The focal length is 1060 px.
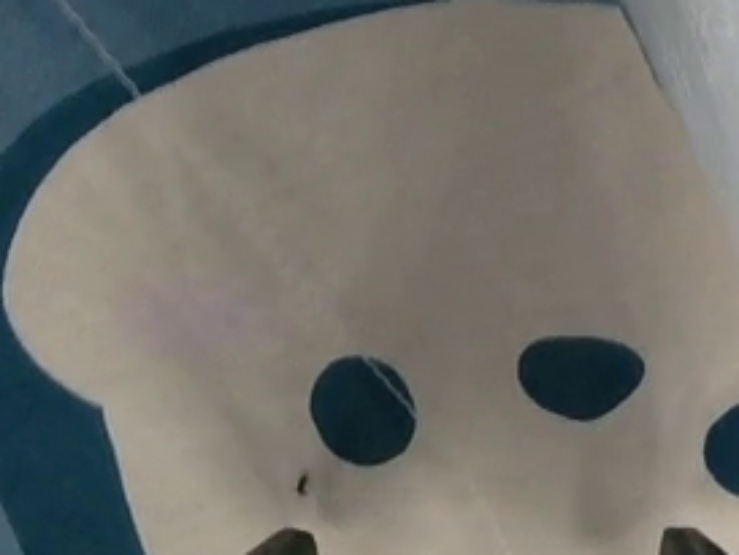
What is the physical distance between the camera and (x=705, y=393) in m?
0.14

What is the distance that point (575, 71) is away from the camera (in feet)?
0.38

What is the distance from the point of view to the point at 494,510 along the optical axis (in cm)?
15.3

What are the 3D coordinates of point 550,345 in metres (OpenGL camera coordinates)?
(0.023, -0.009, -0.135)

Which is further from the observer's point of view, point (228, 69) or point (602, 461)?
point (602, 461)

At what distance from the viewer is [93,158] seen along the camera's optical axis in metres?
0.13

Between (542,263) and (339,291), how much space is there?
0.03 metres

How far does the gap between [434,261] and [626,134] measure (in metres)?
0.03

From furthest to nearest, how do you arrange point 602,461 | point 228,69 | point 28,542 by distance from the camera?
point 28,542, point 602,461, point 228,69

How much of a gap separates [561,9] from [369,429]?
0.207 feet

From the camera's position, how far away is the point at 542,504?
0.15 meters

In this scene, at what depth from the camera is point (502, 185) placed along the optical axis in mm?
123

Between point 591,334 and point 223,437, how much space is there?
0.05 metres

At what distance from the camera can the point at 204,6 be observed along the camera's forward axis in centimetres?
11.6

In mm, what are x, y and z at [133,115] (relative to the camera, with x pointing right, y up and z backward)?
(-25, 18, -124)

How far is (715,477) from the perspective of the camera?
14.6cm

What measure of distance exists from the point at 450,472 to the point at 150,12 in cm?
7.2

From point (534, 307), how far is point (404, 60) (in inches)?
1.38

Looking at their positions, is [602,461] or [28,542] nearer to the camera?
[602,461]

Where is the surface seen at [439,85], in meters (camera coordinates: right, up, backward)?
(0.008, 0.021, -0.118)

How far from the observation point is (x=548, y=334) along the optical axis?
13.5 cm

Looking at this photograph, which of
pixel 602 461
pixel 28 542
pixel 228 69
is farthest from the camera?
pixel 28 542
